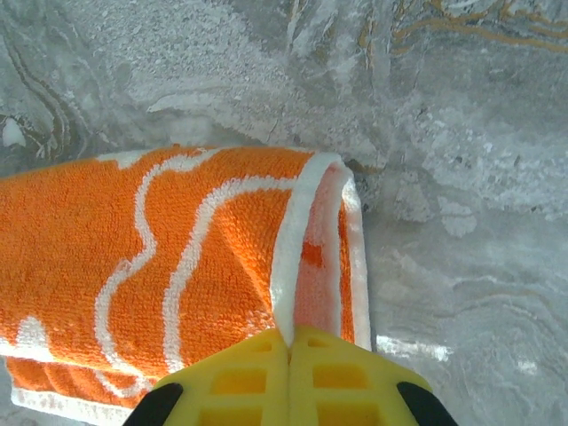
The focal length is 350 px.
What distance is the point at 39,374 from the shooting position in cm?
17.5

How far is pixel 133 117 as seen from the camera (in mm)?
179

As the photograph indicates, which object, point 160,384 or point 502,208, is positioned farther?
point 502,208

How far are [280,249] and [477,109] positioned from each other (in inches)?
3.55

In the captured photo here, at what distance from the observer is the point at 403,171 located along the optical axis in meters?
0.135

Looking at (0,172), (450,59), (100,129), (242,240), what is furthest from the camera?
(0,172)

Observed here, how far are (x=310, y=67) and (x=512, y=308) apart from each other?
0.401ft

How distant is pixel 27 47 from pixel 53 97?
0.111 ft

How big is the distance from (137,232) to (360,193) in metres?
0.087

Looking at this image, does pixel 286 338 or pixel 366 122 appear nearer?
pixel 286 338

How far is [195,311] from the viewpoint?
0.104 m

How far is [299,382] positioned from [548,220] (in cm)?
10.9

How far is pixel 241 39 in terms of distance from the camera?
152 millimetres

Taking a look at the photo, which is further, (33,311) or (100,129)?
(100,129)

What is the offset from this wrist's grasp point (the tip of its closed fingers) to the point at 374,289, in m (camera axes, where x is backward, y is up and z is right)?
(-0.052, 0.003, 0.036)

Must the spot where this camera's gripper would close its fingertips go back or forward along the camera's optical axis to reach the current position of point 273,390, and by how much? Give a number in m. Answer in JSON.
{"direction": "back", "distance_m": 0.032}

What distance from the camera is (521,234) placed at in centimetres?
12.3

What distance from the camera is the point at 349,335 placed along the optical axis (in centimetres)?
14.2

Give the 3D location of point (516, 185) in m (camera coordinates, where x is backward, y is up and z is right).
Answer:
(-0.122, 0.010, 0.082)

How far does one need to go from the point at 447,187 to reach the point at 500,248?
0.029m

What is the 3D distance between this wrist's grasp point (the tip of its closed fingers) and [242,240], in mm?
31

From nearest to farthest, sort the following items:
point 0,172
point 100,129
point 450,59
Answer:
point 450,59 → point 100,129 → point 0,172

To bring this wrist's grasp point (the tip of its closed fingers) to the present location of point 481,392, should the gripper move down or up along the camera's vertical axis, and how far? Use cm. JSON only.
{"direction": "down", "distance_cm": 3.6}

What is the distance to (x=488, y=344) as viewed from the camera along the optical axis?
0.434 feet

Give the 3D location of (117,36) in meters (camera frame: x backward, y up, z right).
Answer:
(-0.176, 0.091, -0.086)

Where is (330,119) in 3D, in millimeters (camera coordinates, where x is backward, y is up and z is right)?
(-143, 39, 19)

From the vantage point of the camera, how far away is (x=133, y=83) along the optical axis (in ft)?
0.579
